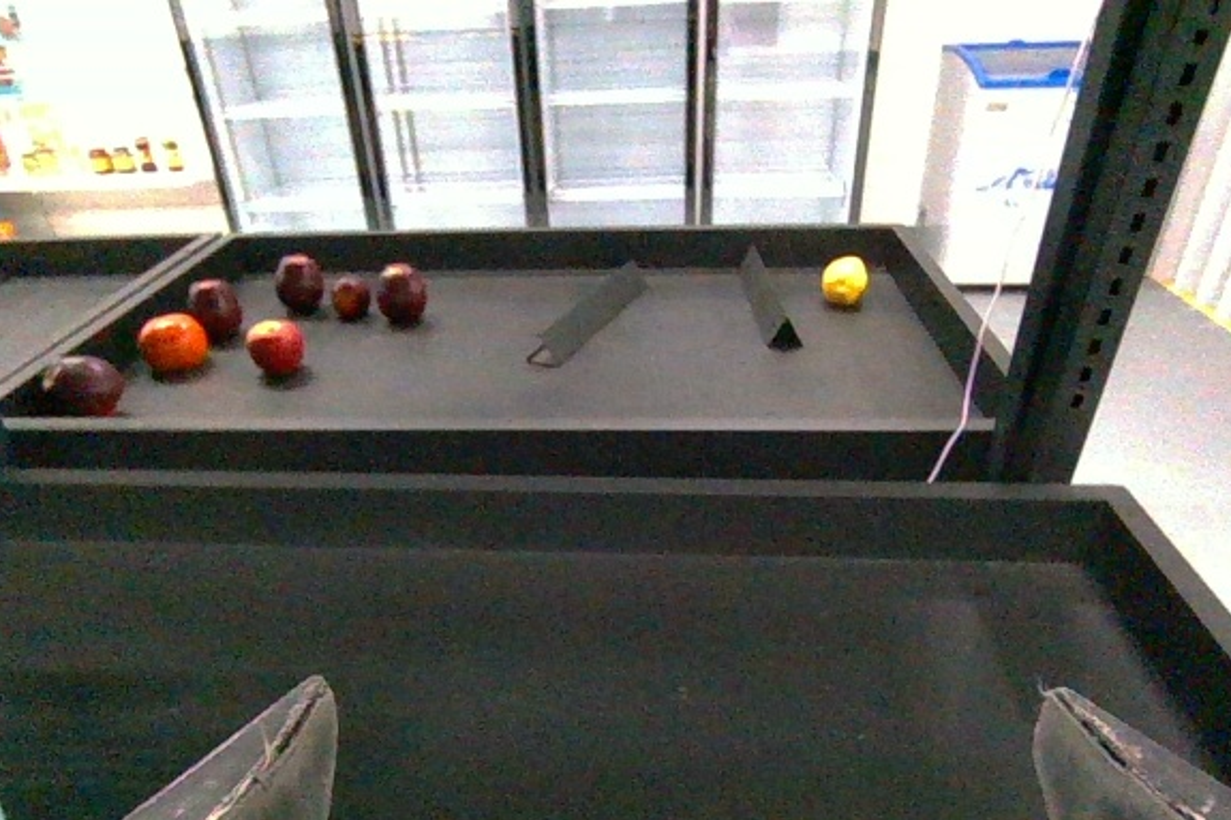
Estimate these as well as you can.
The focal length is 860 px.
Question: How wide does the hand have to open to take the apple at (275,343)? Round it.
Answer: 8 cm wide.

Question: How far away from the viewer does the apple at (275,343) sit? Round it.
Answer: 115 cm.

